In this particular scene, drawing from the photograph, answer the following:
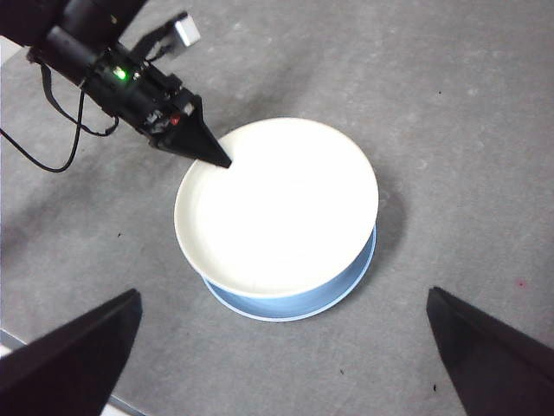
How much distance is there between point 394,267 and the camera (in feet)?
1.347

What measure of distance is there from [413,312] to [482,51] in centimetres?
40.1

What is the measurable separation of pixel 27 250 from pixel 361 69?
520 millimetres

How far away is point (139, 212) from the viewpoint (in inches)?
19.83

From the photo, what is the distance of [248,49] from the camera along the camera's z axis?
2.142ft

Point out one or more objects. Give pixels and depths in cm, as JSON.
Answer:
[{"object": "white plate", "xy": [277, 208], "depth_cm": 39.4}]

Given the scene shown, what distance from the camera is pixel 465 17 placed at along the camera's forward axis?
604mm

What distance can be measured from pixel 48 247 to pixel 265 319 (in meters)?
0.311

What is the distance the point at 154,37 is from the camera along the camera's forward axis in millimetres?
359

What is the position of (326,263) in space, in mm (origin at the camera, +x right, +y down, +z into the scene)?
(38, 50, 348)

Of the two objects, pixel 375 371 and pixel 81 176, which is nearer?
pixel 375 371

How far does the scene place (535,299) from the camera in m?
0.370

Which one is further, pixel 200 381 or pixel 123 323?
pixel 200 381

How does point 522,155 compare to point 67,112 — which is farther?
point 67,112

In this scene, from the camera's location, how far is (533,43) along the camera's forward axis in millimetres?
550

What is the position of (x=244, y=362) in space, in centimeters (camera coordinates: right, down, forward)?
(-3.9, 15.3, 38.4)

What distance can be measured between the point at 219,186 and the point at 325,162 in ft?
0.371

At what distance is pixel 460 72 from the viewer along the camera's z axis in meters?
0.545
